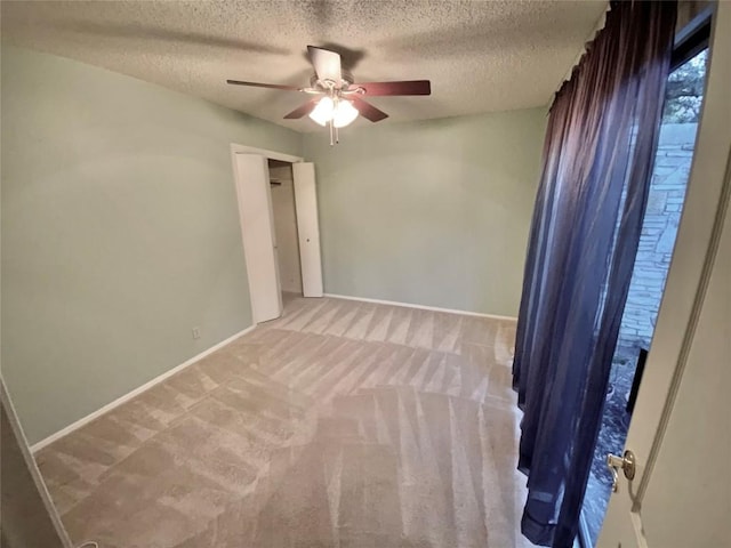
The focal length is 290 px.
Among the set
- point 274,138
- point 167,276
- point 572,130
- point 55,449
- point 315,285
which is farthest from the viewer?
point 315,285

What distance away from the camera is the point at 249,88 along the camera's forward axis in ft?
8.03

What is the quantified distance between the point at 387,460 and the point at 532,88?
310cm

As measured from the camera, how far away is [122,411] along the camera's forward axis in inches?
86.7

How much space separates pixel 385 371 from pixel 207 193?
2.41m

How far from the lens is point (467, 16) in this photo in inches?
58.7

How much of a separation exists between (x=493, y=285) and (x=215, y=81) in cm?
350

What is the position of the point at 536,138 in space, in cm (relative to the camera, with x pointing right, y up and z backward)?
(181, 144, -309)

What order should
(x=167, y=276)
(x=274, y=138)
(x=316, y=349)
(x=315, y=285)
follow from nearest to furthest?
(x=167, y=276) → (x=316, y=349) → (x=274, y=138) → (x=315, y=285)

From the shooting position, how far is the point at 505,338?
3178mm

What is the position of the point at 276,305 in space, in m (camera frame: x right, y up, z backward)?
(-1.15, -0.41, -3.79)

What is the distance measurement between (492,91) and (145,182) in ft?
9.95

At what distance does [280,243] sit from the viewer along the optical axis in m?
4.91

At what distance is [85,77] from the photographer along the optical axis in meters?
1.95

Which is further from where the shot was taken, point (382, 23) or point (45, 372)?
point (45, 372)

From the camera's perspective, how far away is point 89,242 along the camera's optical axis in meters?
2.05

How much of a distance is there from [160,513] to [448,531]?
1436 millimetres

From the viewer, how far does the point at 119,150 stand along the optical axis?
2.16 meters

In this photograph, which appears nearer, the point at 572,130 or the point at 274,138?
the point at 572,130

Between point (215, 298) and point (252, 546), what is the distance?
222cm

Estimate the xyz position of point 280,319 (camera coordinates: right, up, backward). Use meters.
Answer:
(-1.11, -0.59, -3.79)

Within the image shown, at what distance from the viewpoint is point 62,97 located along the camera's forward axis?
1866 millimetres

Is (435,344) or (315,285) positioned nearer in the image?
(435,344)
